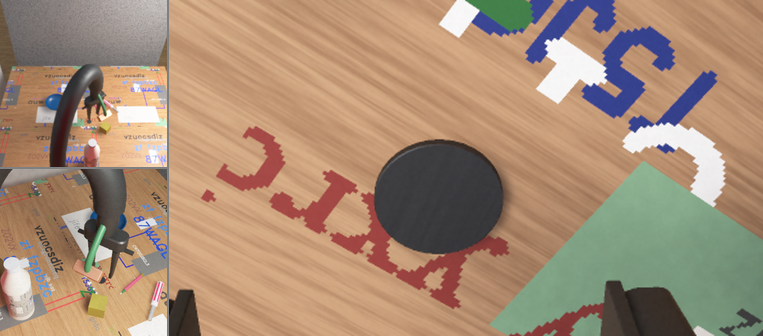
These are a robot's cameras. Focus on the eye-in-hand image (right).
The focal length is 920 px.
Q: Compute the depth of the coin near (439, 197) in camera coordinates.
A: about 6.1 inches
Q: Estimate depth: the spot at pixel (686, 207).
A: about 6.3 inches
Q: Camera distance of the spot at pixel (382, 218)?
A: about 6.1 inches
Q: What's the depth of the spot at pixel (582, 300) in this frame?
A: about 6.7 inches
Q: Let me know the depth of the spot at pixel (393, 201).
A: about 6.1 inches
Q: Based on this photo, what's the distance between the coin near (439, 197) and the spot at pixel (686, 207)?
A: about 1.7 inches
